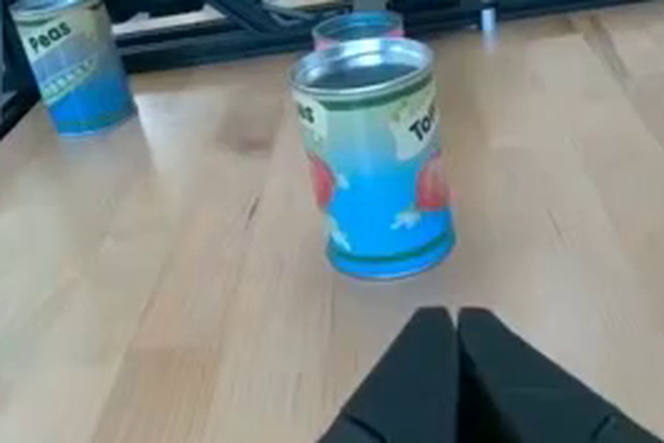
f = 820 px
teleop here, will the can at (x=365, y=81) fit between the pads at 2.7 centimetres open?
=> No.
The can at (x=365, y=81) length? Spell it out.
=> Eleven centimetres.
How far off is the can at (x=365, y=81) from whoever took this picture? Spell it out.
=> Thirty-seven centimetres.
